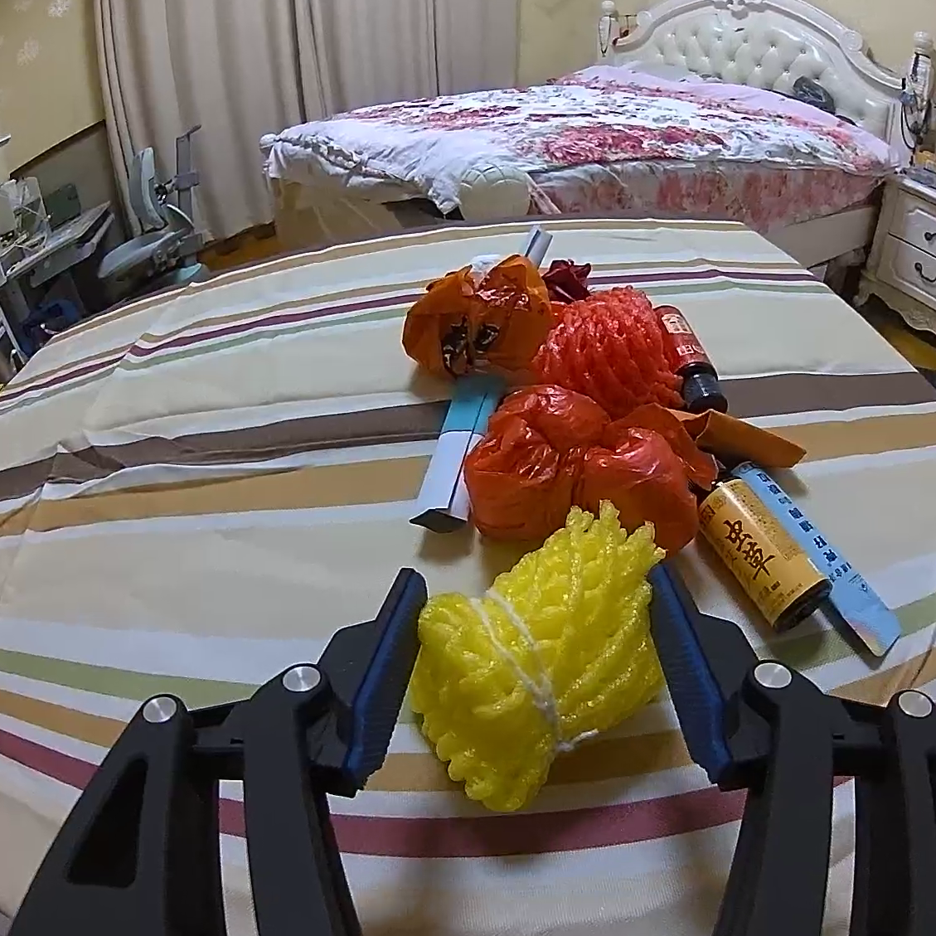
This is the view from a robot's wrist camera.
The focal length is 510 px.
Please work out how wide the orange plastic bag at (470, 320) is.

around 0.049 m

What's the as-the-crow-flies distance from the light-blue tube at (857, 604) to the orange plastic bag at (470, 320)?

around 0.194 m

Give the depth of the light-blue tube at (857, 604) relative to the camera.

around 0.143 m

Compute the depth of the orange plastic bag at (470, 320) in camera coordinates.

around 0.221 m

